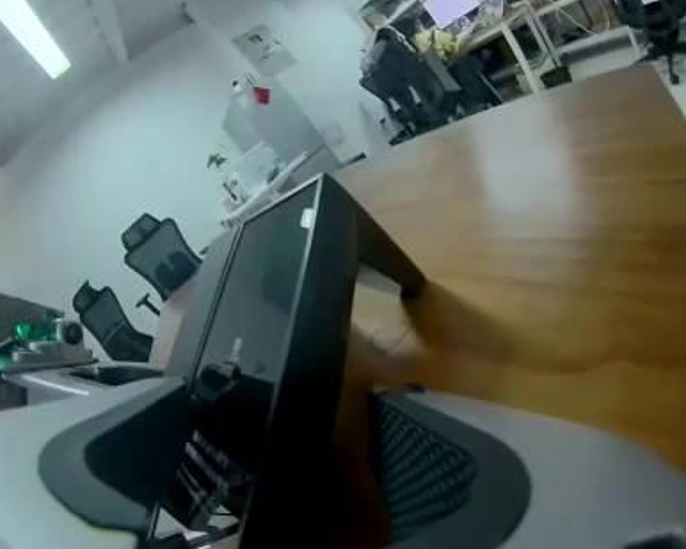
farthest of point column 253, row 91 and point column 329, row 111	point column 329, row 111
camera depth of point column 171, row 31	182 cm
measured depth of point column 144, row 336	165 cm
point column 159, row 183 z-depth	204 cm
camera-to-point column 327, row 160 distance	229 cm
